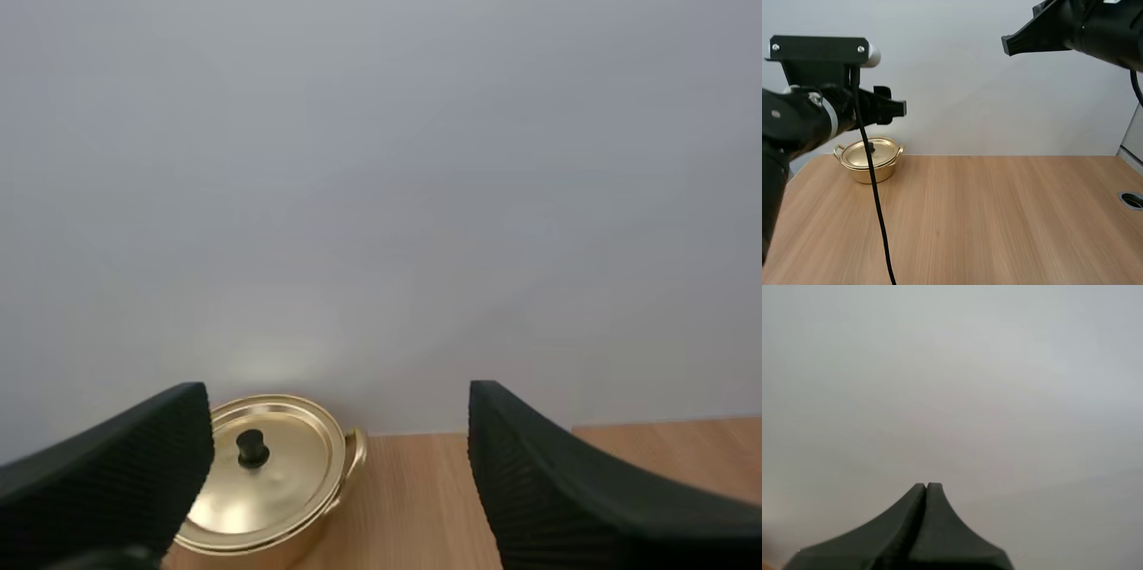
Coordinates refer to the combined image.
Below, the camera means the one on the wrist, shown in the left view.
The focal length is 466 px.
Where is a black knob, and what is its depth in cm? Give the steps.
Pixel: (251, 447)
Opposite edges: (251, 428), (255, 468)
Apparent size = sqrt((255 - 251)^2 + (468 - 428)^2) = 40 px
True size ≈ 3.5 cm
Distance = focal length * true size / apparent size = 466 * 3.5 / 40 = 40.8 cm
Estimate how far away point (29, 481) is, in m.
0.066
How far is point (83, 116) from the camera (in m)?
0.353
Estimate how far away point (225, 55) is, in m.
0.338
